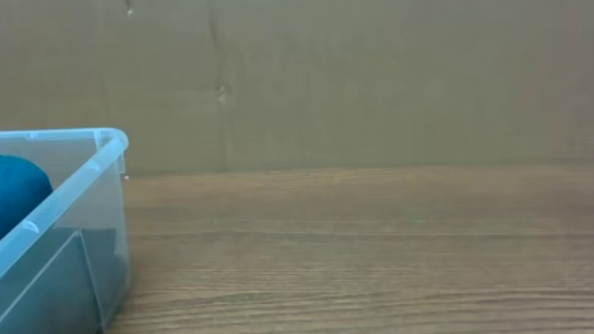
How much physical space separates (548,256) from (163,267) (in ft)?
1.12

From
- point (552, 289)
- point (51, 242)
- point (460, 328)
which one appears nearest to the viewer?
point (51, 242)

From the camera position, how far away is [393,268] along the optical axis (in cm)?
42.7

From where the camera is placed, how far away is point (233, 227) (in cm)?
50.3

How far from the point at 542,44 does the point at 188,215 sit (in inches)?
17.52

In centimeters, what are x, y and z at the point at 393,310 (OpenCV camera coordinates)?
(7.3, 11.1, 37.7)

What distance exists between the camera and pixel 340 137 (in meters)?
0.63

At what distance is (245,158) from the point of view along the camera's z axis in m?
0.64

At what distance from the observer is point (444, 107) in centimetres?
61.3

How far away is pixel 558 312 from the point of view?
37.2 centimetres

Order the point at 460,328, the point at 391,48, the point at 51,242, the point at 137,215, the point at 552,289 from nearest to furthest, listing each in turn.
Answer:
the point at 51,242, the point at 460,328, the point at 552,289, the point at 137,215, the point at 391,48

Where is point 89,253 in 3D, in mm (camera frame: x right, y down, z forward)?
(-145, 60, 327)

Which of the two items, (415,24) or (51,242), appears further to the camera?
(415,24)

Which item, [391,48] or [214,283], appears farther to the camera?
[391,48]

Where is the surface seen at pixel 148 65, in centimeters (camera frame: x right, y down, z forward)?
(-18.4, -12.5, 59.5)

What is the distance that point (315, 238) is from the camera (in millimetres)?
479

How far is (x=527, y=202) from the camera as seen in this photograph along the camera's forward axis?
529 mm

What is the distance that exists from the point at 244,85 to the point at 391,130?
0.19 metres

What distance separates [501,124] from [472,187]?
10.5 cm

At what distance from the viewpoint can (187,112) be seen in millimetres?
618

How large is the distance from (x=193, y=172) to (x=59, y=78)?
0.21 meters

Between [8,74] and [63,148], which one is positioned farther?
[8,74]

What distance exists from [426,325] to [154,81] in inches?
16.85
